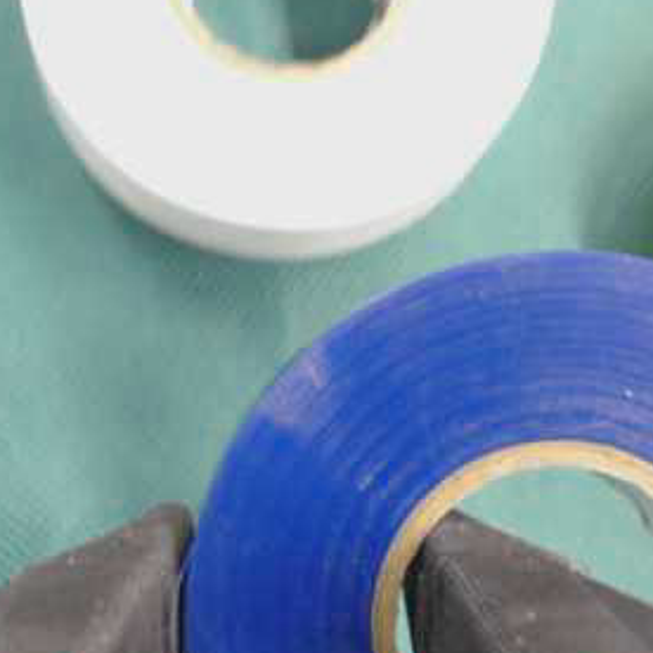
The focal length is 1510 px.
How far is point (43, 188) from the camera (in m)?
0.227
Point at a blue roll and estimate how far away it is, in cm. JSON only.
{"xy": [630, 356], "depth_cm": 14.4}
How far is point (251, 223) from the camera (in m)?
0.210
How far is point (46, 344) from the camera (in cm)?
22.4
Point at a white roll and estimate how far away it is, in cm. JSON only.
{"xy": [251, 157], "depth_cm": 20.9}
